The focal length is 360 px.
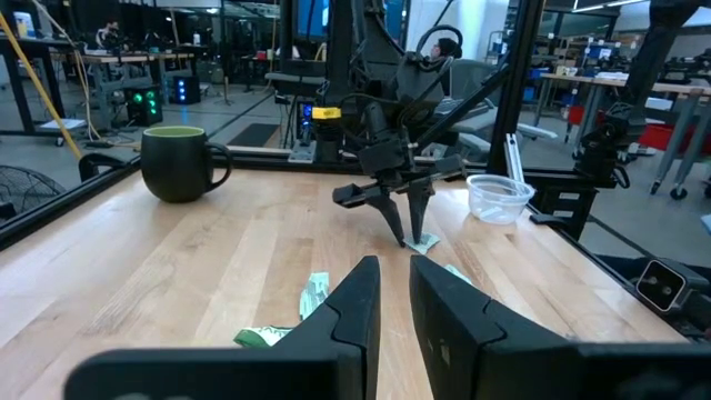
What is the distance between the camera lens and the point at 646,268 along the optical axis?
16.06 inches

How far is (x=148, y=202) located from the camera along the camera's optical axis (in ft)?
1.79

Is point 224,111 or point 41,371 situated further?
point 224,111

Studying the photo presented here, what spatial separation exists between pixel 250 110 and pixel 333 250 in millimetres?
4313

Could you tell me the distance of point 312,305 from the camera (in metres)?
0.35

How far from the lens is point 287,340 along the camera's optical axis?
60 mm

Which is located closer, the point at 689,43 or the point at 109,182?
the point at 109,182

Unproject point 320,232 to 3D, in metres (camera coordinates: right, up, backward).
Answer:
(-0.053, -0.041, -0.502)

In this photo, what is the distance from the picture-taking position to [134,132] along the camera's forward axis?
363.2 cm

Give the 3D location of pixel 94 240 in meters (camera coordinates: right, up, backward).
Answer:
(-0.324, -0.045, -0.438)

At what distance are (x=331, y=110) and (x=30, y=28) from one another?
3916 mm

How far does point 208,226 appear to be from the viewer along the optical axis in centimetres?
49.5

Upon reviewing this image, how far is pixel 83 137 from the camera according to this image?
10.946ft

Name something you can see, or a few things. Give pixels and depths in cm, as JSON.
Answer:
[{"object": "round bin", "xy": [499, 198], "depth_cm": 56.8}]

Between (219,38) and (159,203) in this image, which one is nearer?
(159,203)

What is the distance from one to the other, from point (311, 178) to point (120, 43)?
12.757ft

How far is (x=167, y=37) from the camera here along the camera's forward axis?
403.7 centimetres

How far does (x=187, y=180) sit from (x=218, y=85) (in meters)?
4.62
